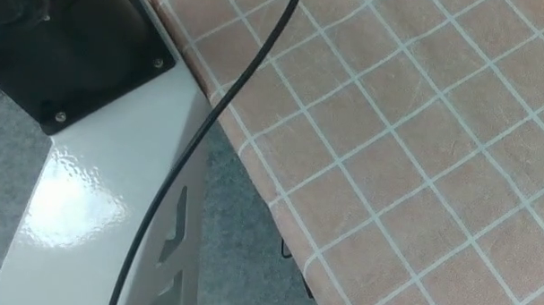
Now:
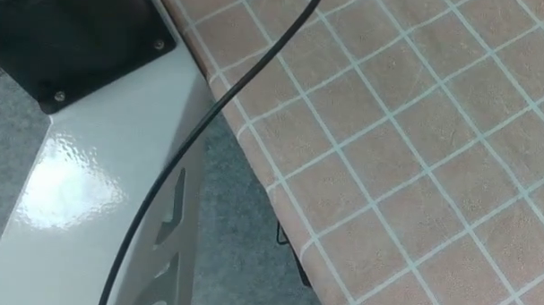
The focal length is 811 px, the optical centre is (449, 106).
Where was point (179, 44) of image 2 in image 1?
[178, 62]
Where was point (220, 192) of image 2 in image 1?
[224, 207]
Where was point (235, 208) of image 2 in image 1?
[239, 223]
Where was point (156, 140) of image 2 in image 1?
[158, 158]
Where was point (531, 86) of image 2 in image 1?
[530, 95]
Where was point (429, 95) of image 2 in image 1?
[429, 107]
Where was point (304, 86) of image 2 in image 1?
[304, 101]
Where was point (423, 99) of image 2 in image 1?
[423, 111]
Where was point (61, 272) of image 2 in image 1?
[65, 292]
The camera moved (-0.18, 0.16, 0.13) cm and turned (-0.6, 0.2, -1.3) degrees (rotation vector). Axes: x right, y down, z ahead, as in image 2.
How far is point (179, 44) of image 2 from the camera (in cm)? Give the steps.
In image 1: (178, 62)
Lens distortion: small
Corrected for the turn = (178, 62) rotated by (0.6, -0.2, 1.3) degrees = (176, 47)
Shift in x = 176 - 179 = -3 px, too small to triangulate
Estimated depth ≈ 58.2 cm
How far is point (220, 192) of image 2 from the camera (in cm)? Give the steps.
In image 1: (224, 207)
Lens distortion: small
Corrected for the turn = (224, 207) rotated by (0.6, -0.2, 1.3) degrees = (219, 193)
Shift in x = 219 - 220 = -1 px, too small to triangulate
Estimated depth ≈ 137.3 cm
